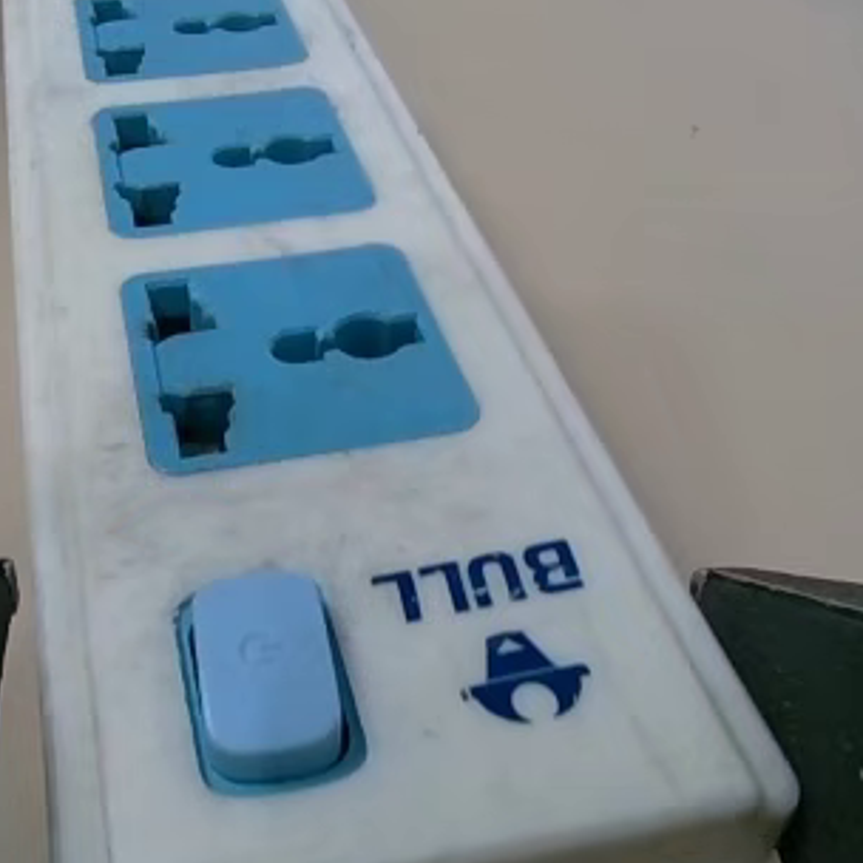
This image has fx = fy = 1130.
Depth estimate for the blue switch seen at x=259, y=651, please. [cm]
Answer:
About 8.4 centimetres
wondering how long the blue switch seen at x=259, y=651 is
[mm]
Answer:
About 17 millimetres
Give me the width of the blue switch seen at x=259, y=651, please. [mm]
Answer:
About 12 millimetres
